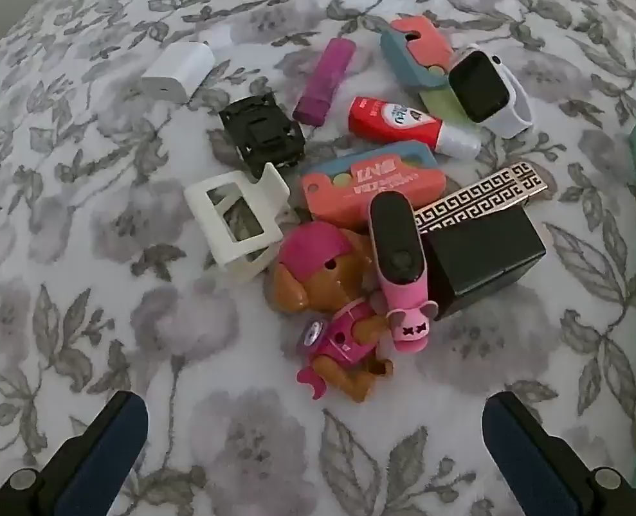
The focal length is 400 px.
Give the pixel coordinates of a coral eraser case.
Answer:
(373, 184)

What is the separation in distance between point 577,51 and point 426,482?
0.321 meters

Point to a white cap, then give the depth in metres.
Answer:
(460,142), 0.199 metres

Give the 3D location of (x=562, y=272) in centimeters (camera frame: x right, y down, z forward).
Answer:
(12.8, 0.6, 17.8)

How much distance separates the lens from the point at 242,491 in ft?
0.524

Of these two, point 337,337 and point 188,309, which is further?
point 188,309

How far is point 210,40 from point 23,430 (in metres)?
0.315

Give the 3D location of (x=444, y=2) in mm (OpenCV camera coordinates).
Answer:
(103, -212, 263)

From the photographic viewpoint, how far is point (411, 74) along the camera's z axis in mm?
220

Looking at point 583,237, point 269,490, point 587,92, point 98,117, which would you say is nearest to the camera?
point 269,490

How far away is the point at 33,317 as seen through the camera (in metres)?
0.214

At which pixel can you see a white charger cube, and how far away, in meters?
[179, 72], 0.240 meters

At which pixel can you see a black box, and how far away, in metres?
(486, 255), 0.147 metres

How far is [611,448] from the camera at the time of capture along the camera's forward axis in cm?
13.9

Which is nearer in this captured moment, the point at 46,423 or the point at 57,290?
the point at 46,423

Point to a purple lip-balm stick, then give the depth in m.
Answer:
(323, 81), 0.236 m

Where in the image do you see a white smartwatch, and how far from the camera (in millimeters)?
[489,94], 186 millimeters

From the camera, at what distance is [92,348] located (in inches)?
7.83

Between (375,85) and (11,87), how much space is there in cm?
44.0

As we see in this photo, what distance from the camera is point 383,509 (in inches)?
5.86

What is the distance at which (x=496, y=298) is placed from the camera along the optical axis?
179 millimetres

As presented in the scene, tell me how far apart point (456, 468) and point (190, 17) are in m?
0.405

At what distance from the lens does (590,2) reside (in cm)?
25.9
